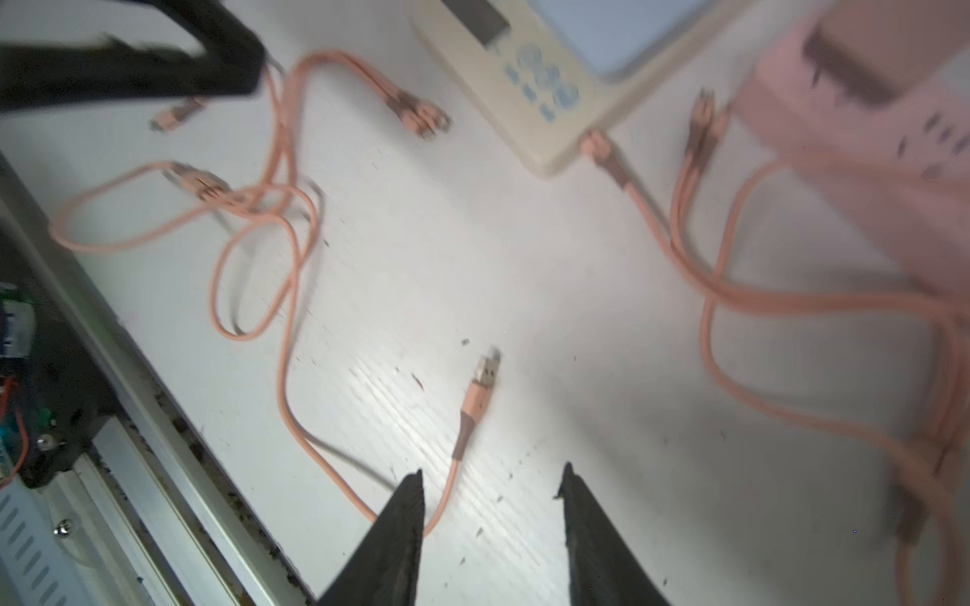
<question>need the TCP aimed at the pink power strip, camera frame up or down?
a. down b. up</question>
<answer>b</answer>
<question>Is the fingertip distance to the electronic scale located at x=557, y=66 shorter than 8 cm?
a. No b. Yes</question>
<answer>a</answer>
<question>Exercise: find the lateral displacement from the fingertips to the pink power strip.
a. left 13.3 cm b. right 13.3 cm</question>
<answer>b</answer>
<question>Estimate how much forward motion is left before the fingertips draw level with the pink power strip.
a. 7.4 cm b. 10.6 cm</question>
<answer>b</answer>
